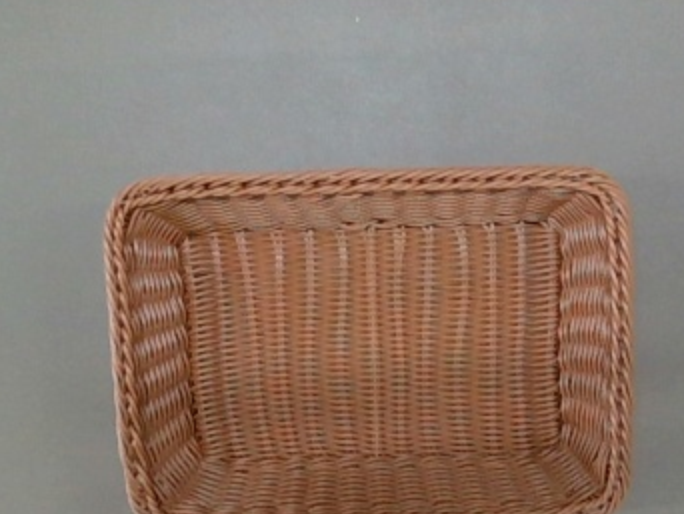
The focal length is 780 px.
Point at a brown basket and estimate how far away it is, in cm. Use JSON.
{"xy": [353, 349], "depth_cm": 57.1}
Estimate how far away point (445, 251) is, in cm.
56.0
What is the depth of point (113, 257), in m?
0.501
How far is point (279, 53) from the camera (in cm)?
54.6
